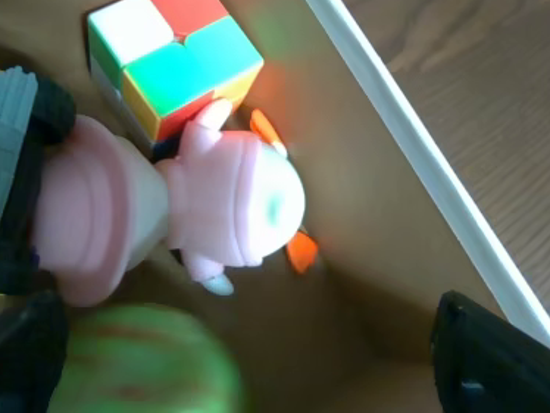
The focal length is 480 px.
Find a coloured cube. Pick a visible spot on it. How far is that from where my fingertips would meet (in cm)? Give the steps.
Where the fingertips would meet: at (237, 318), depth: about 9.5 cm
Coloured cube: at (177, 59), depth: about 17.6 cm
Forward = object depth - fingertip depth = 17.6 - 9.5 = 8.1 cm
Right of the fingertips: about -2.3 cm
Down from the fingertips: about -6.7 cm
Straight-line distance = sqrt(forward^2 + right^2 + down^2) = sqrt(8.1^2 + (-2.3)^2 + (-6.7)^2) = 10.8 cm
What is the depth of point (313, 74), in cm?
15.9
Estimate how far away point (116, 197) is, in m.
0.147
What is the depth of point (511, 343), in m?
0.073
